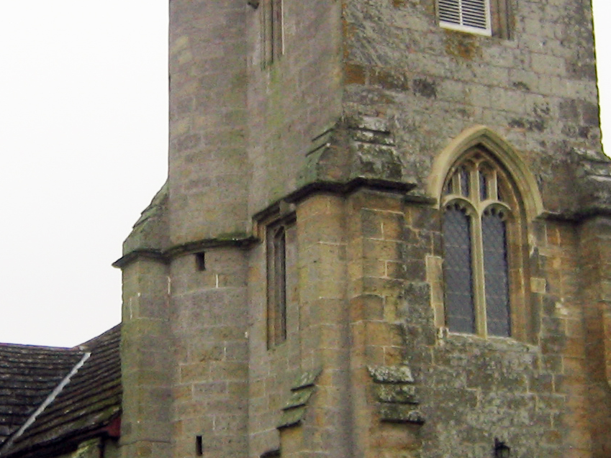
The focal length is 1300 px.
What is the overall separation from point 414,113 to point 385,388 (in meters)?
4.81

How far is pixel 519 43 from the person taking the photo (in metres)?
23.2

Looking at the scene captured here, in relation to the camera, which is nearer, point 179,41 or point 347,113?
point 347,113

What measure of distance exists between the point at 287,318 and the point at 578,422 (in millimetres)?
5110

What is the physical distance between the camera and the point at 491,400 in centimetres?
2111

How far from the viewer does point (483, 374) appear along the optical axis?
833 inches

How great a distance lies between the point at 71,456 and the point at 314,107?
26.7ft

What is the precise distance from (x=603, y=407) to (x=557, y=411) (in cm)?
75

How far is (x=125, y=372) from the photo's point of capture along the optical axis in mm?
23494

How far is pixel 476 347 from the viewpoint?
2123cm

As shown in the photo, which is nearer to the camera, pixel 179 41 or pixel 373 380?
pixel 373 380

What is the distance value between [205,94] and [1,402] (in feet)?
35.8

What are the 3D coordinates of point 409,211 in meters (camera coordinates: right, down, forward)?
(1.67, -0.28, 21.13)

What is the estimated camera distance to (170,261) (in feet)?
77.9

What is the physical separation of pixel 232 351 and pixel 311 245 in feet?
10.9

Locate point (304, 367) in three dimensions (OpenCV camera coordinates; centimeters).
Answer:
(-3, 216, 2036)

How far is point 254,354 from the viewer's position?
22.5 meters

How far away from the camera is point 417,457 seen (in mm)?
19258

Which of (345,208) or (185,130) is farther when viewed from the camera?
(185,130)

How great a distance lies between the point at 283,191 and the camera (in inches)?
882

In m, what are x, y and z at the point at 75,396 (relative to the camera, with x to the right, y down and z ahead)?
(-5.11, 3.73, 28.55)
